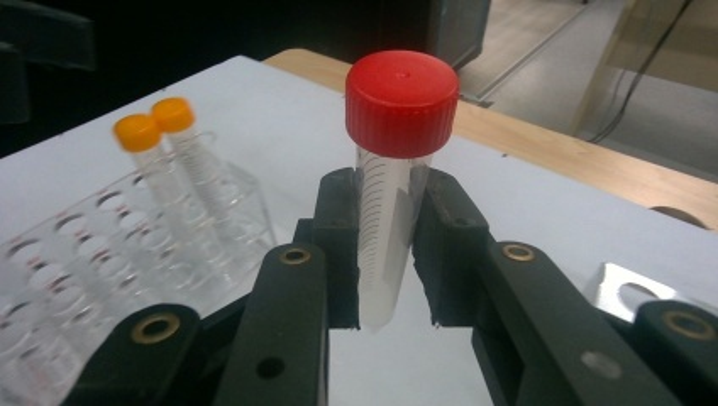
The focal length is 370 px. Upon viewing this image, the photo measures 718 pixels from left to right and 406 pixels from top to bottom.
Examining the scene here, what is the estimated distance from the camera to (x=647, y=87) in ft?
5.950

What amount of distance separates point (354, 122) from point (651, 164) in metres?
0.434

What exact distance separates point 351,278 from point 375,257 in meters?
0.015

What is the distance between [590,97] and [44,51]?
160.4 centimetres

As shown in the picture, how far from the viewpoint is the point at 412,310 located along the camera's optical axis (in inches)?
9.62

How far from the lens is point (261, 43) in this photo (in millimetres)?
1050

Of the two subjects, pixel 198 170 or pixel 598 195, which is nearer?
pixel 198 170

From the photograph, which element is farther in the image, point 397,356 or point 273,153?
point 273,153

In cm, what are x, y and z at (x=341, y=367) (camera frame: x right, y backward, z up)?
(-1.0, -21.9, -9.9)

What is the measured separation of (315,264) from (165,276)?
17.8cm

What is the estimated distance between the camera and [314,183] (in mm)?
334

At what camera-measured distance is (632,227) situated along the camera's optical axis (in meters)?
0.289

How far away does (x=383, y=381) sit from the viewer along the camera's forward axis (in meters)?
0.213

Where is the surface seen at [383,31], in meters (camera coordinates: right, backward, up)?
(0.092, -1.354, 0.633)

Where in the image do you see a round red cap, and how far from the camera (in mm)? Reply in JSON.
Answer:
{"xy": [400, 110], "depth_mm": 57}

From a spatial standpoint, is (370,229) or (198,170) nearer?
(370,229)

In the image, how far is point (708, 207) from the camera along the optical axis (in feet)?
1.087

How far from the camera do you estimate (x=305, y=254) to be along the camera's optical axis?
7.0 centimetres
